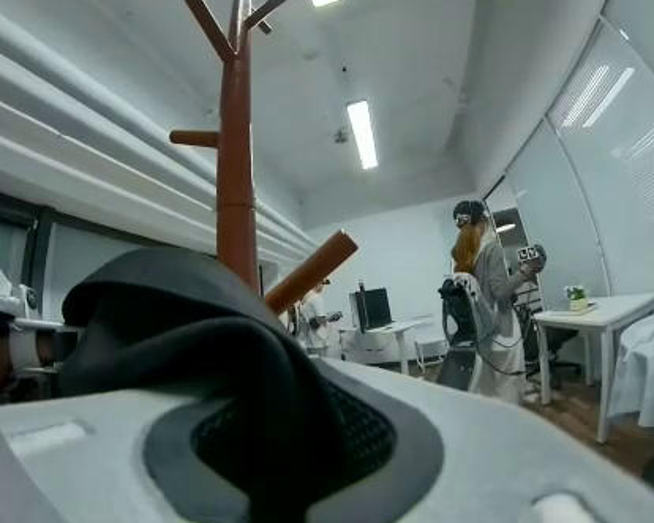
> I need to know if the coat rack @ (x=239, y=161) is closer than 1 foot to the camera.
yes
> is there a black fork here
no
